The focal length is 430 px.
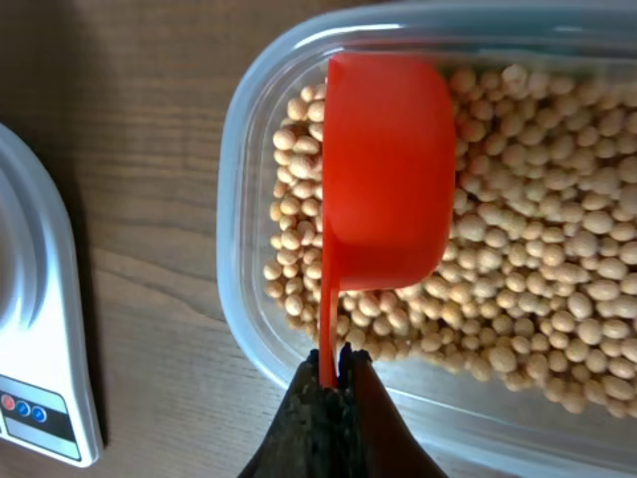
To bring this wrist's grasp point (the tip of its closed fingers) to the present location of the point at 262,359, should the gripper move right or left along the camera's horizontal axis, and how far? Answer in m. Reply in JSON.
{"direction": "left", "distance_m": 0.019}

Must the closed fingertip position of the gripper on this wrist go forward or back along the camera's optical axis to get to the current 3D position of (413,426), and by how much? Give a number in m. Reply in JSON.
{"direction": "forward", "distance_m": 0.034}

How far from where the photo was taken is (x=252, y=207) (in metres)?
0.133

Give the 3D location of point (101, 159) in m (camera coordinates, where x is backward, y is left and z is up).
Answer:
(-0.234, 0.118, 0.043)

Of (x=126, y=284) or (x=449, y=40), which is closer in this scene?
(x=449, y=40)

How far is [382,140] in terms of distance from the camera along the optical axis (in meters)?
0.093

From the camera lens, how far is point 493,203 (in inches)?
4.88

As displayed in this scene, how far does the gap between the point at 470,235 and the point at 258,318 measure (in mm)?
71

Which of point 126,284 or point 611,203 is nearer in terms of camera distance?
point 611,203

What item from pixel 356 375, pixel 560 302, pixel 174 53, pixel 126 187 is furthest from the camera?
pixel 126 187

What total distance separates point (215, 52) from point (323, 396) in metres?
0.172

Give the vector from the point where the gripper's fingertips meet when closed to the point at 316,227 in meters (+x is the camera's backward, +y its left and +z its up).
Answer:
(-0.042, 0.001, 0.038)

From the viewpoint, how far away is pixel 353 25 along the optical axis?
0.347 ft

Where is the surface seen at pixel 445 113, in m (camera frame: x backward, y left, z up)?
(-0.098, -0.029, 0.029)

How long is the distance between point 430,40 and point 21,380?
301 millimetres

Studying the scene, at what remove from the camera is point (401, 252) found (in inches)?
3.73

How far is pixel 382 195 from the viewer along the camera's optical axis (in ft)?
0.302

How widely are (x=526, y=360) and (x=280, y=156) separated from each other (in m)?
0.100

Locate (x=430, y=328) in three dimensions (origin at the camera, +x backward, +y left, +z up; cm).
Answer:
(-14.1, -3.7, -2.9)

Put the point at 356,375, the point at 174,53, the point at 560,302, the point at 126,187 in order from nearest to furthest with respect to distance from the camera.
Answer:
the point at 356,375 → the point at 560,302 → the point at 174,53 → the point at 126,187

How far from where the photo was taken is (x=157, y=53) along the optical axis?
0.680ft

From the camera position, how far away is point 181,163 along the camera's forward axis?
8.54 inches

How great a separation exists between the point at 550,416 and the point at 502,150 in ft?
0.258

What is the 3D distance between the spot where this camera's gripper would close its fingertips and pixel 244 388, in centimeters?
15.4

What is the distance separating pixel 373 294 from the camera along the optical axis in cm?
14.1

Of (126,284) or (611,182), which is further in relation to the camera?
(126,284)
